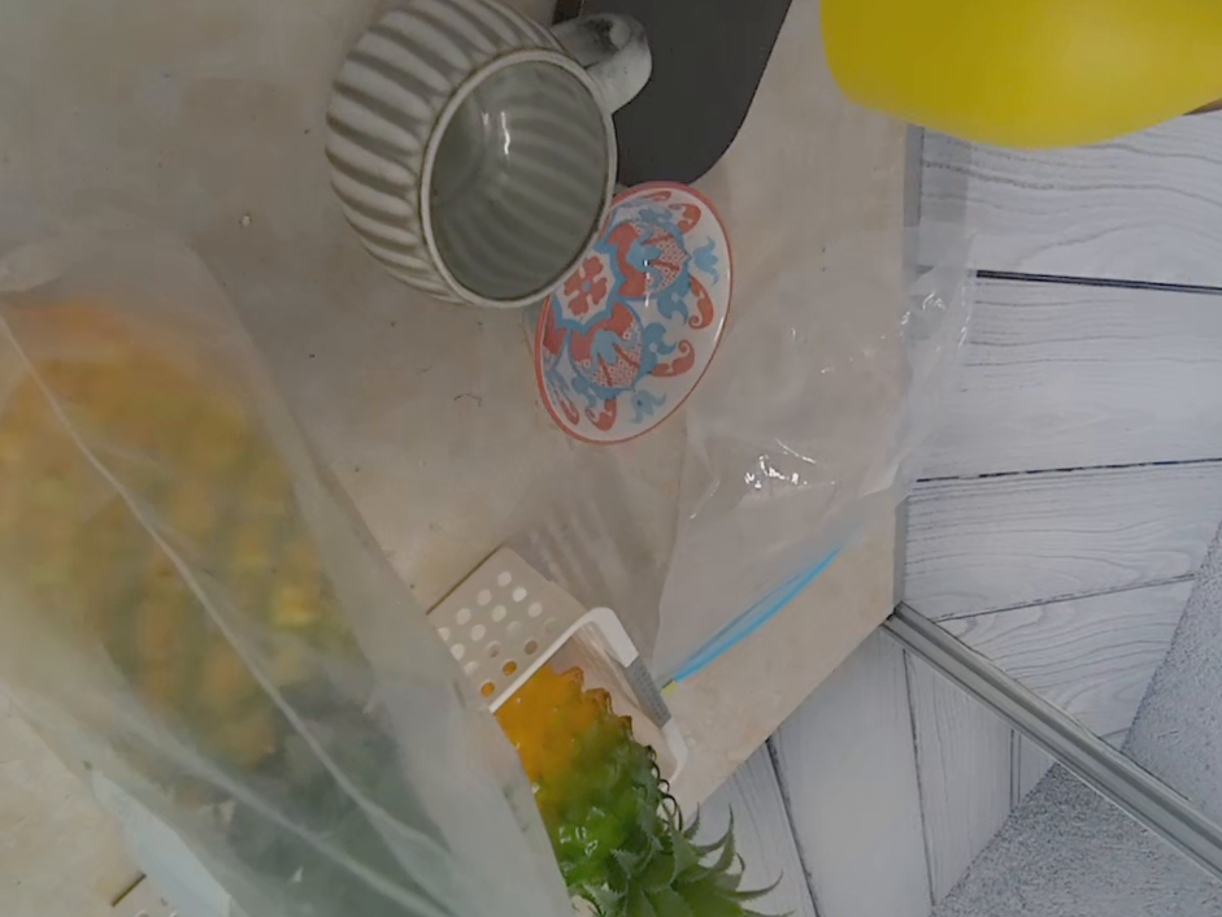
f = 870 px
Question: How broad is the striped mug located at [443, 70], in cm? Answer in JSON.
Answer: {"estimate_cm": 10.6}

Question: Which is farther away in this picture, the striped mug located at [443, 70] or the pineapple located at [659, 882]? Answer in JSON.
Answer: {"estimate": "pineapple"}

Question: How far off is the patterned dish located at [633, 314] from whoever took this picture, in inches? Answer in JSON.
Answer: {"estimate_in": 17.3}

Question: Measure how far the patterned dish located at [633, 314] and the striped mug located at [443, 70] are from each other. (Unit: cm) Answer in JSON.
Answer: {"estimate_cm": 17.0}

